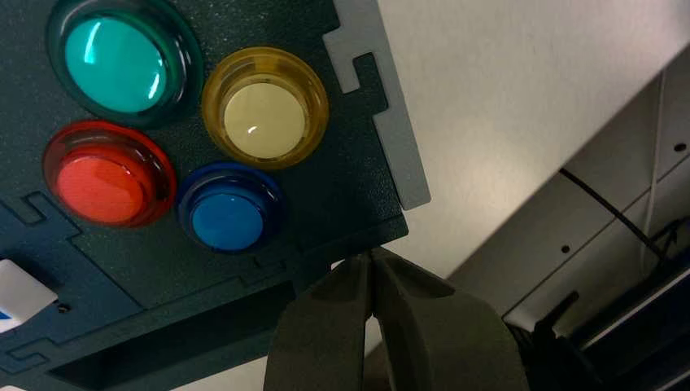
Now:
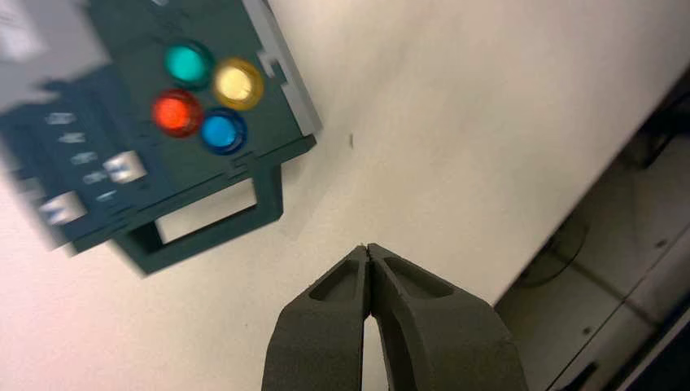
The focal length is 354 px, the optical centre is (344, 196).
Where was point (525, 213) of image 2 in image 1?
[556, 117]
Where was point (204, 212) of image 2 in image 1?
out of view
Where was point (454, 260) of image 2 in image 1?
[434, 193]
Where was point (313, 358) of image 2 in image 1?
on the gripper
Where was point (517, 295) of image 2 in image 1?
hidden
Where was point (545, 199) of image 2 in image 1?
[594, 93]
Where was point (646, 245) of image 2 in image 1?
[663, 146]
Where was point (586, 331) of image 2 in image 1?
[566, 248]
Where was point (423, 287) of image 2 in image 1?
on the gripper
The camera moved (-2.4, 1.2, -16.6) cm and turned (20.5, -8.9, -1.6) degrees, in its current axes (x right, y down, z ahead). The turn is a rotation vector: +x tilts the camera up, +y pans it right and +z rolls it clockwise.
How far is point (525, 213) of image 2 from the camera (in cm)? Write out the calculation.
Match in image 1: (556, 117)
Lens distortion: small
Without the rotation = (556, 117) rotated by (-20.5, 8.9, 1.6) degrees = (636, 251)
Parallax in x = 636 - 525 = 111 px
Pixels from centre = 636 - 344 = 292 px
Depth = (focal length * move right - pixels from centre * move ahead) / parallax = (354 * (-2.4) - 292 * (-16.6)) / 111 = (-849.6 - (-4847.2)) / 111 = 3997.6 / 111 = 36.0 cm
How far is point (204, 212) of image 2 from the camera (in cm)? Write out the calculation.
Match in image 1: out of view, so can't triangulate
Estimated depth: about 35.9 cm
